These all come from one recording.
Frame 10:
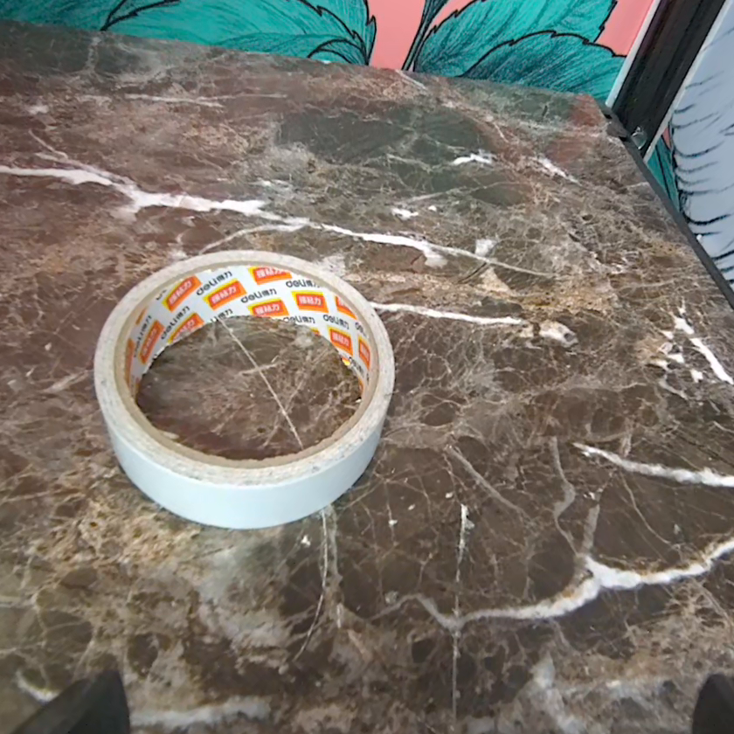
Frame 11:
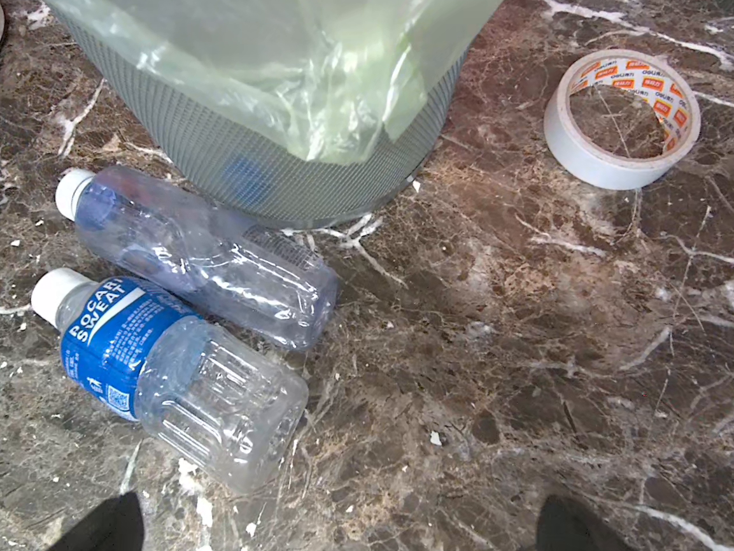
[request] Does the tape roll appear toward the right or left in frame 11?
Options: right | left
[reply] right
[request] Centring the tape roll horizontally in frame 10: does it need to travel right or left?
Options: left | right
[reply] right
